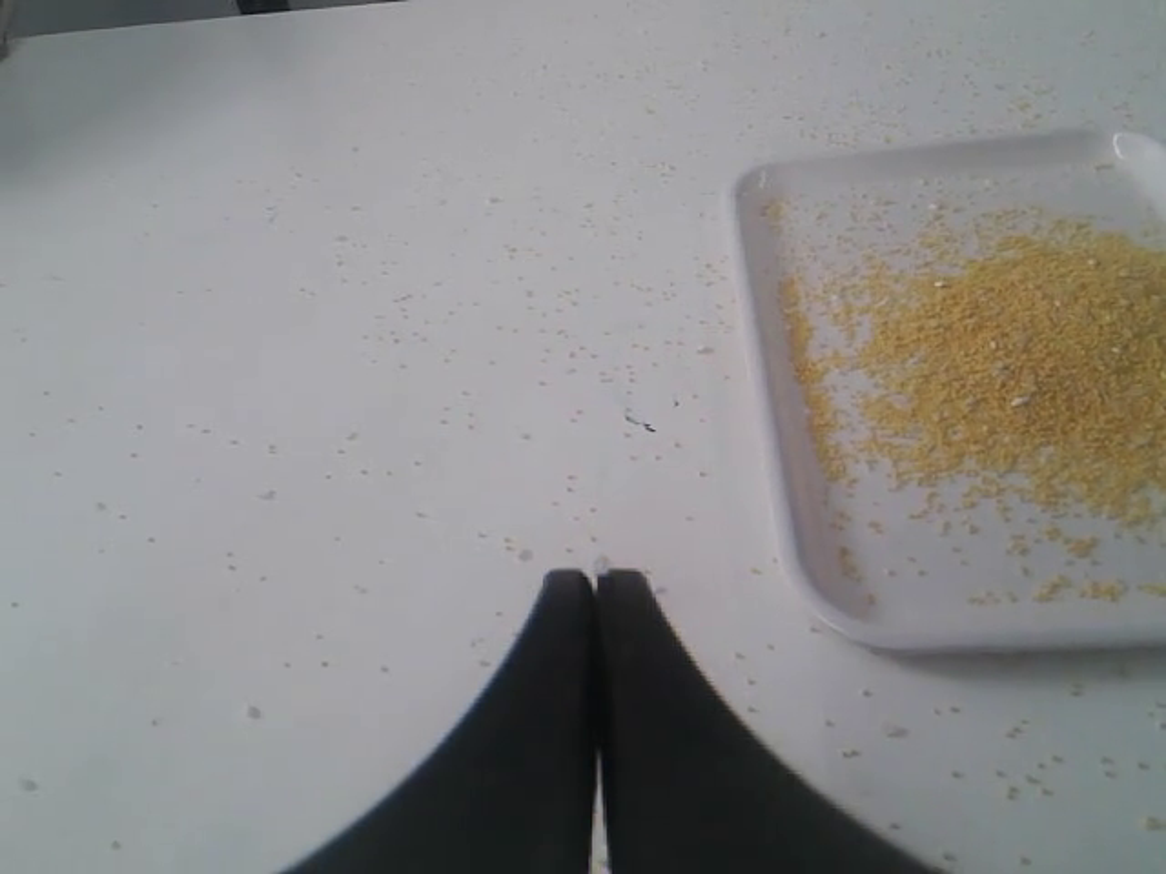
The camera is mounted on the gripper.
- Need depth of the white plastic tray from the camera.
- around 26.9 centimeters
